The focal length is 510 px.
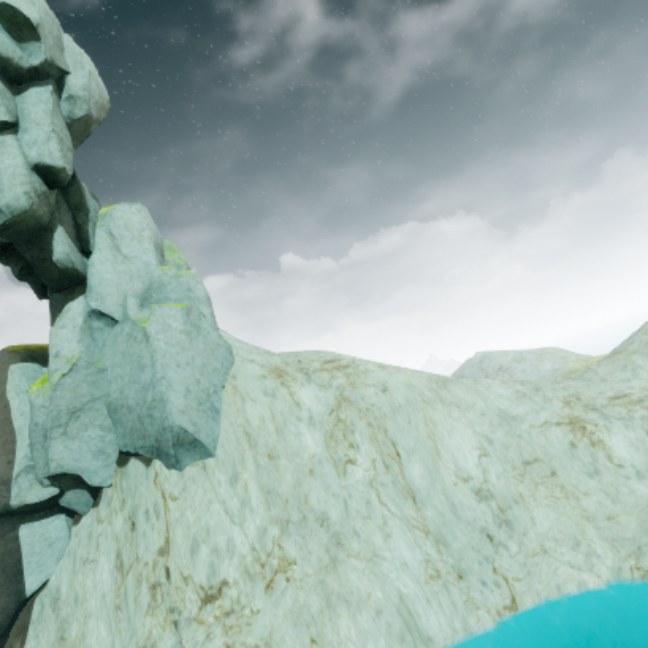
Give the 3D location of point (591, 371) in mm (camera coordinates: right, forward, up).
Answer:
(12427, 22943, -2224)

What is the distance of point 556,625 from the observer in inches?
605

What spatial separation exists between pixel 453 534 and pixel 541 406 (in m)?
6.67

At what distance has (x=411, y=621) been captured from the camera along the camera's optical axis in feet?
51.1

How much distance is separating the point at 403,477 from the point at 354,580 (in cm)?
405

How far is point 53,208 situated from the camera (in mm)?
19482

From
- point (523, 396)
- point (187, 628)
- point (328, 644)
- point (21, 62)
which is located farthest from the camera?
point (523, 396)

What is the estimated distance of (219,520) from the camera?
1861 cm

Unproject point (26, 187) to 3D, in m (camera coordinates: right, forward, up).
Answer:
(-10.18, 17.86, 4.66)

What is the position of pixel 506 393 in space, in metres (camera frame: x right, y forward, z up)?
(7.97, 21.78, -3.06)

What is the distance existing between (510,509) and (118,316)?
1693 cm

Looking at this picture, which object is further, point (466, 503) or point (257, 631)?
point (466, 503)

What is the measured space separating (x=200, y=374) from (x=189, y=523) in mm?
5491

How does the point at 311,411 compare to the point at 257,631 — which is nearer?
the point at 257,631

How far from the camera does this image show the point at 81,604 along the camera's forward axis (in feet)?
62.8

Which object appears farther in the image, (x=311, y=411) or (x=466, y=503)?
(x=311, y=411)

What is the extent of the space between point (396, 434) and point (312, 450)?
3330mm

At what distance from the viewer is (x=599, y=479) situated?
17980mm

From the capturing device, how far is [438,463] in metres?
19.2

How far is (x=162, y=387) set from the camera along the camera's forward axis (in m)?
19.1

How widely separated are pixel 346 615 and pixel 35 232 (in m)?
17.1

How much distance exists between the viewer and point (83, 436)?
1990 centimetres

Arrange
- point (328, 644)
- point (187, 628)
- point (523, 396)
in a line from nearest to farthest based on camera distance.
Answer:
point (328, 644) → point (187, 628) → point (523, 396)
